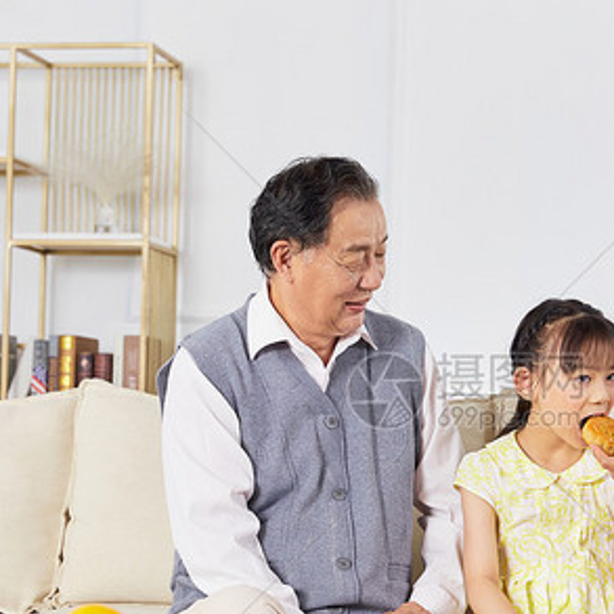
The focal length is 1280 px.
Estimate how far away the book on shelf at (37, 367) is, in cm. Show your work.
Endpoints: (42, 338), (37, 394)
Actual size ≈ 18.4 cm
Size in pixels = √((42 - 37)² + (394 - 338)²) = 56 px
Depth = focal length × actual size / size in pixels = 1280 × 18.4 / 56 = 420.6 cm
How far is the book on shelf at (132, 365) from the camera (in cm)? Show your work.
Endpoints: (131, 334), (130, 388)
Actual size ≈ 17.6 cm
Size in pixels = √((131 - 130)² + (388 - 334)²) = 54 px
Depth = focal length × actual size / size in pixels = 1280 × 17.6 / 54 = 417.2 cm
